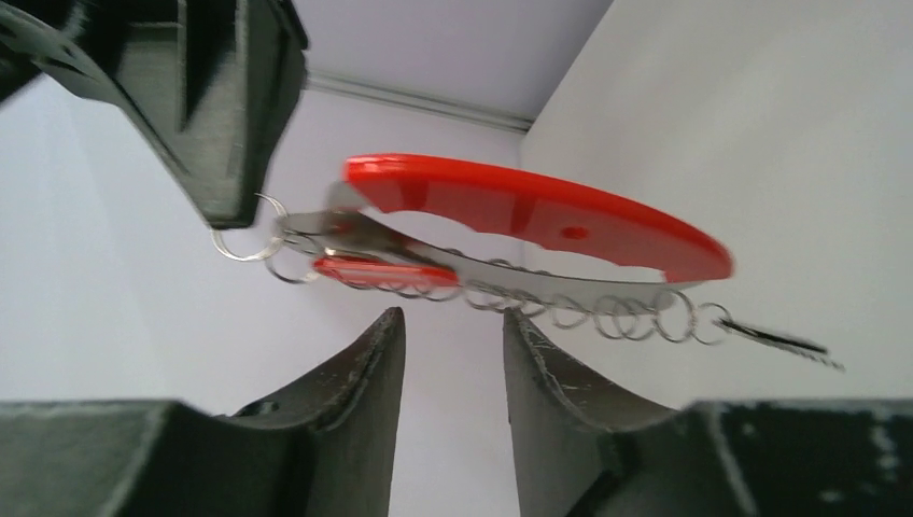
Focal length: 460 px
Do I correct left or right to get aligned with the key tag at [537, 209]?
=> Right for the key tag at [537, 209].
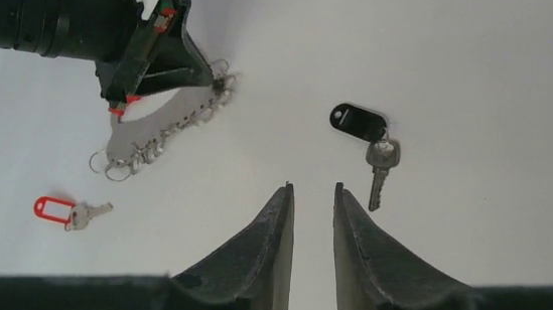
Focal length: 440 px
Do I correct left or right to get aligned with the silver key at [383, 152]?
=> Right for the silver key at [383, 152].
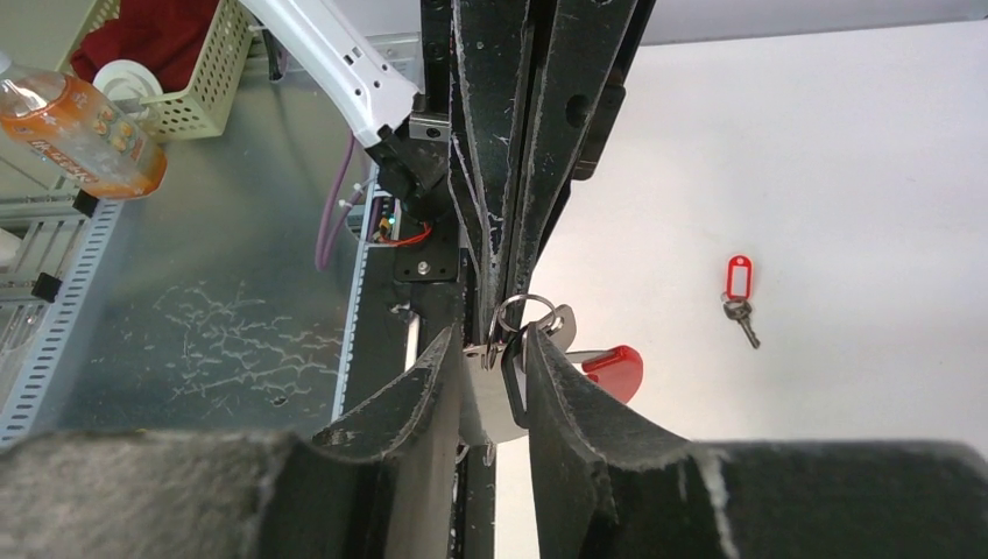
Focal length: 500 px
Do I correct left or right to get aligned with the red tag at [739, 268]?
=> Right for the red tag at [739, 268].
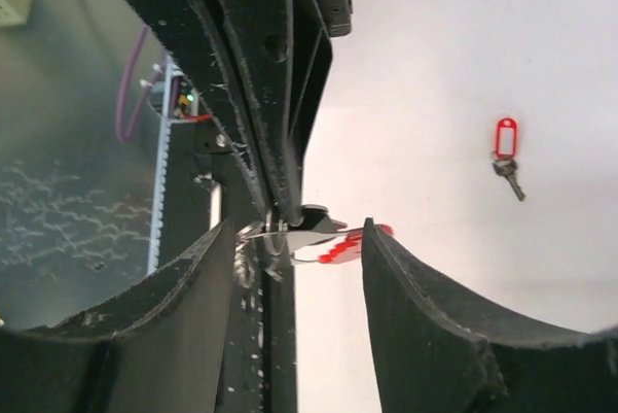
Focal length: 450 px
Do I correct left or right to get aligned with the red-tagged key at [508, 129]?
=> Right for the red-tagged key at [508, 129].
